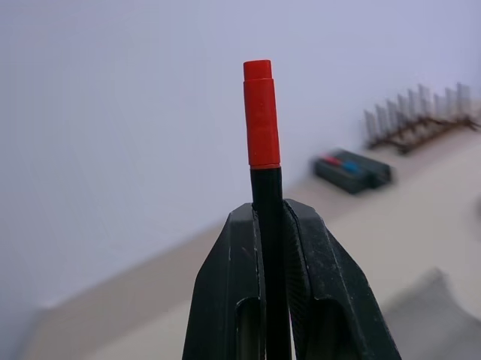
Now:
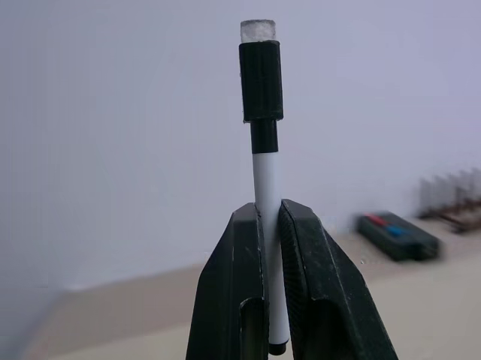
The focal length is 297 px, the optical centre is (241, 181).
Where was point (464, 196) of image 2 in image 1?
[403, 119]
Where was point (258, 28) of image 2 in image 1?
moved
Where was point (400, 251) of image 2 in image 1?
[356, 184]
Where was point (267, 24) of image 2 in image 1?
moved
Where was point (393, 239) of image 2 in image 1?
[349, 175]
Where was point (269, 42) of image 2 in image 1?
moved
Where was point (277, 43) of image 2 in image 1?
moved
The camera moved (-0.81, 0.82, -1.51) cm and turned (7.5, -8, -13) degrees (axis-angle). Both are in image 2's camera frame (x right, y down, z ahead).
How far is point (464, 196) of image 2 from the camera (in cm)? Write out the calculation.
Same point in image 1: (403, 119)
Lens distortion: small
With the camera's turn undone = (403, 119) rotated by (-7.5, 8, 13) degrees = (466, 200)
Shift in y = 200 - 196 = 4 px, too small to triangulate
Depth ≈ 75.0 cm
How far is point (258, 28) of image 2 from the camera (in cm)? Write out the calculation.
Same point in image 1: it moved, so can't triangulate
Depth ≈ 8.8 cm
